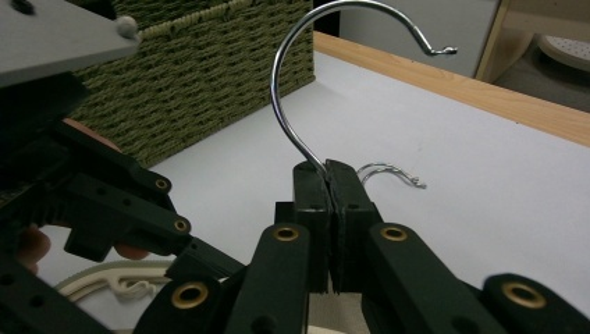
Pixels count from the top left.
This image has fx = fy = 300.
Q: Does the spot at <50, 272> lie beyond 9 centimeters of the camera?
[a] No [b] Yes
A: [b]
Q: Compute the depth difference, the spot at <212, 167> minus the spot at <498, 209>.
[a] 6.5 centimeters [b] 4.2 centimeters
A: [a]
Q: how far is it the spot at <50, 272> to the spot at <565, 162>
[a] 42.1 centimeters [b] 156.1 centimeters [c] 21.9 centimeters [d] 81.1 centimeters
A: [a]
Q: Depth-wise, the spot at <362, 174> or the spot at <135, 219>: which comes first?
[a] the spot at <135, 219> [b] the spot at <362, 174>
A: [a]
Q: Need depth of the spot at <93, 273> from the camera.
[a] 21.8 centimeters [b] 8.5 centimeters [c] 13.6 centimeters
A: [a]
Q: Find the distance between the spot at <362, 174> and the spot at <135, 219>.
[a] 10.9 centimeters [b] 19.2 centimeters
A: [b]
